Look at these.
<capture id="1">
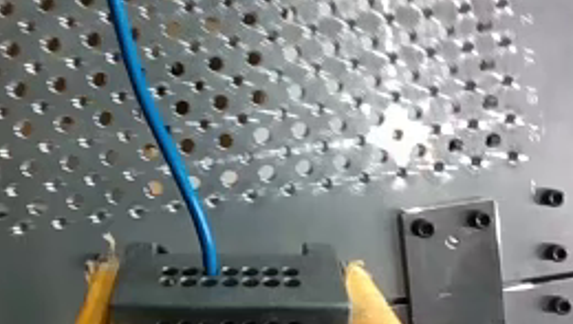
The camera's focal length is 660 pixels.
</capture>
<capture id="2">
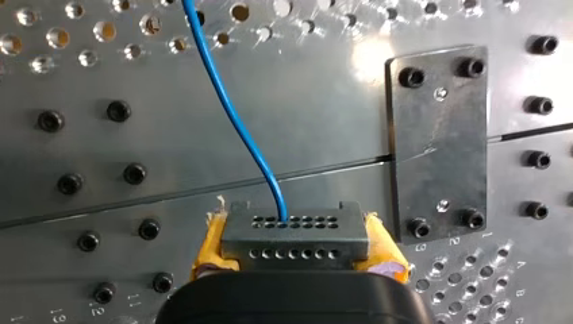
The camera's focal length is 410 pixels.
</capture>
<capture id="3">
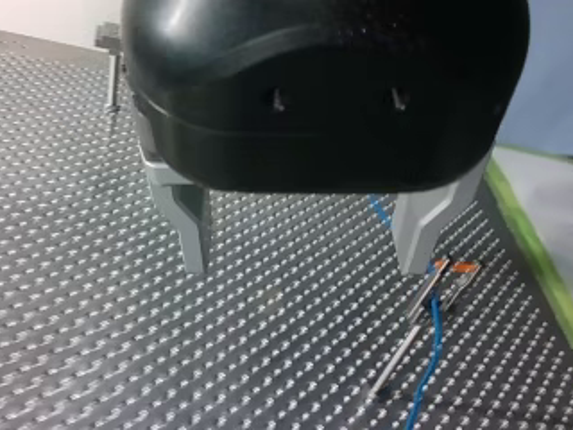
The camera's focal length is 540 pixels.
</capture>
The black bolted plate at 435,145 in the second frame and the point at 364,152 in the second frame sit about 1.5 in from each other.
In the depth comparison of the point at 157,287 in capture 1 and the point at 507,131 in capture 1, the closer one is the point at 157,287 in capture 1.
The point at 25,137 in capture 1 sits 12.8 in from the camera.
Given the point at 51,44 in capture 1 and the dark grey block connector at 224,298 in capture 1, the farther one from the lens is the point at 51,44 in capture 1.
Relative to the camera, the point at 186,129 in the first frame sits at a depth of 13.3 in.
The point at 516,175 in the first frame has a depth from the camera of 14.5 in.
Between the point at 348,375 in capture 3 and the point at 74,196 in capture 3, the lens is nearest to the point at 348,375 in capture 3.
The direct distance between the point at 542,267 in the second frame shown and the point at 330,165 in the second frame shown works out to 5.9 in.
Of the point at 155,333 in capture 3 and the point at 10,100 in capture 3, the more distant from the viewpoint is the point at 10,100 in capture 3.
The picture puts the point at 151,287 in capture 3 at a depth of 19.6 in.
